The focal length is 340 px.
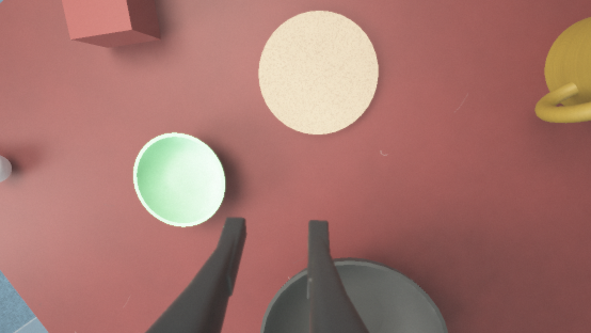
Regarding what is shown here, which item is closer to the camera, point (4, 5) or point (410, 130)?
point (410, 130)

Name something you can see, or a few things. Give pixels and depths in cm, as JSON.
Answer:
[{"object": "block", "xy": [108, 8], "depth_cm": 25.5}, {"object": "coaster", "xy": [318, 73], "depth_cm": 27.9}, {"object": "bowl", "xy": [180, 180], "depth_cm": 31.3}]

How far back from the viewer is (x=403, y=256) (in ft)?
0.991

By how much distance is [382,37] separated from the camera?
0.271 m

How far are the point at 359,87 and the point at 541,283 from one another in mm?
228

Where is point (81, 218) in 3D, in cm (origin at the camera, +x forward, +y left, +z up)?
(34.0, 20.6, -5.0)

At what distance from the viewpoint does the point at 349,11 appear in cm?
27.1

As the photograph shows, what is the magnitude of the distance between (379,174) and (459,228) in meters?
0.082

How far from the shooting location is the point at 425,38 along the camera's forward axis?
26.7cm

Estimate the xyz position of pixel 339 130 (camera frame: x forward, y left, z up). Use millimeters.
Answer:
(289, -38, 30)

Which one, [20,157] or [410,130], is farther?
[20,157]

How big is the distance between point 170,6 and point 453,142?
0.260 meters

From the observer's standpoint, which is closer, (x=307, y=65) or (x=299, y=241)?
(x=307, y=65)

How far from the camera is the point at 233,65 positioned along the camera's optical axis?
0.957ft

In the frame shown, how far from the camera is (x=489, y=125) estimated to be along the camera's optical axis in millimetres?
272

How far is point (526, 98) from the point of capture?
264mm

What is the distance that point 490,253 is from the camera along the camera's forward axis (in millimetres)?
291

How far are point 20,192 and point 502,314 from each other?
0.464 metres
